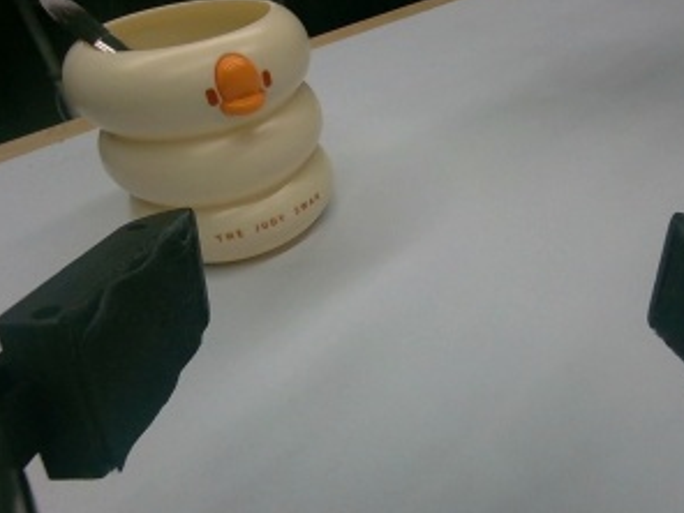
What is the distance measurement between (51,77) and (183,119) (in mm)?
1591

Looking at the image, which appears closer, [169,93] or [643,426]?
[643,426]

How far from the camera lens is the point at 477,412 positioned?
0.16 metres

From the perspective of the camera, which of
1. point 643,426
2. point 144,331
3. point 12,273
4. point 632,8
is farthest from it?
point 632,8

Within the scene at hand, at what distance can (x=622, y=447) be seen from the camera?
0.476 ft

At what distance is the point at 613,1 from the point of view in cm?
53.9

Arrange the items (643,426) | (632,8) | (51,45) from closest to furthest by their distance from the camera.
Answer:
(643,426)
(632,8)
(51,45)

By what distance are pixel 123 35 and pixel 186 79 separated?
71 mm

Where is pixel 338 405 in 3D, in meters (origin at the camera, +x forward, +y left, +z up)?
(0.176, 0.001, -0.052)

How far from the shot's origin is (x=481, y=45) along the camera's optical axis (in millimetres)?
459

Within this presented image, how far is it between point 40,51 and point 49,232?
1.46 m

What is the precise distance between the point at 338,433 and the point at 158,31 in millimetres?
203

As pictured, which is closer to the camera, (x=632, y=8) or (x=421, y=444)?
(x=421, y=444)

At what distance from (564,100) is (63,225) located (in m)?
0.33

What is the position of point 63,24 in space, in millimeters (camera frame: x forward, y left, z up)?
(213, 111, 94)

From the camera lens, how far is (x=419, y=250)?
235 mm

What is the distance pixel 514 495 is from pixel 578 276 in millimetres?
103

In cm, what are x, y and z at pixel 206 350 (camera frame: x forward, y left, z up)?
(20.7, 5.3, -3.7)

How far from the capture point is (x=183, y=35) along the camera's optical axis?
25.2 centimetres

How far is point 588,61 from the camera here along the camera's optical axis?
1.301 ft

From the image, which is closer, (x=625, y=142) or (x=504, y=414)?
(x=504, y=414)

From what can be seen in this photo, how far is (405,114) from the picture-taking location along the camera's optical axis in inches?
14.04

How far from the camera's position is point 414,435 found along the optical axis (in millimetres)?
161
